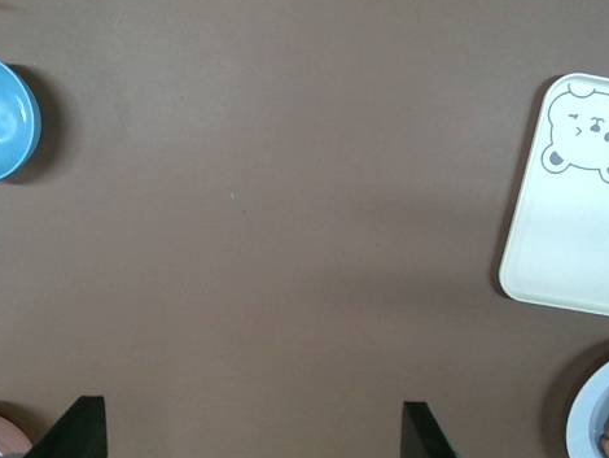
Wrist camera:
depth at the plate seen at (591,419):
24.6 inches
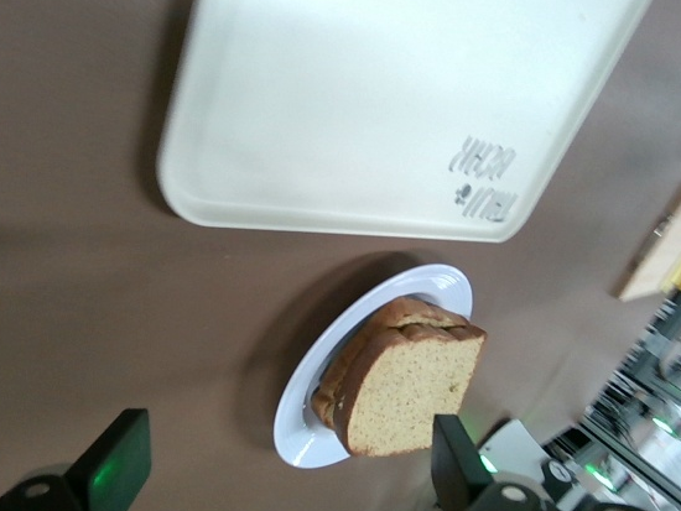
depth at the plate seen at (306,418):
15.8 inches
